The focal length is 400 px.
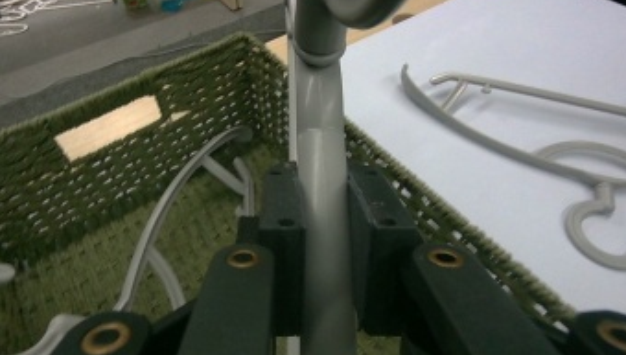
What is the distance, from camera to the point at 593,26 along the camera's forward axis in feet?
1.870

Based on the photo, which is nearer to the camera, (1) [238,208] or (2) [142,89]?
(2) [142,89]

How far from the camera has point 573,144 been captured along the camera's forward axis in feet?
1.381

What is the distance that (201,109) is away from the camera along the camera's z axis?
359 mm

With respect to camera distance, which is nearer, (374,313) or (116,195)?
(374,313)

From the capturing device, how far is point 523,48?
0.536 m

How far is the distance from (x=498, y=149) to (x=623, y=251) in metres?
0.134

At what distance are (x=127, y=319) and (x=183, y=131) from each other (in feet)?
1.050

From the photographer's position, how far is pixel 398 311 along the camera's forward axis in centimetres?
8.1

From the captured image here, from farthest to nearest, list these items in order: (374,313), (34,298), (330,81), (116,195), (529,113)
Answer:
(529,113), (116,195), (34,298), (330,81), (374,313)

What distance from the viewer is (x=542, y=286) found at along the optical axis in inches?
8.05

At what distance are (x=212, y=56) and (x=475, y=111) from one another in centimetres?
29.9

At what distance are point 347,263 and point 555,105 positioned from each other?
1.551ft

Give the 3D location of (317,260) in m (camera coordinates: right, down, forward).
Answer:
(0.001, 0.019, 0.093)

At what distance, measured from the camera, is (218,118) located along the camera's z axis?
0.378 m

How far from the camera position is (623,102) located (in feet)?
1.565

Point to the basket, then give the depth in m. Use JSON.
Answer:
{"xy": [118, 100], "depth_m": 0.298}

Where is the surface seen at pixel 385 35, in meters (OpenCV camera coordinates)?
(0.099, -0.195, 0.550)
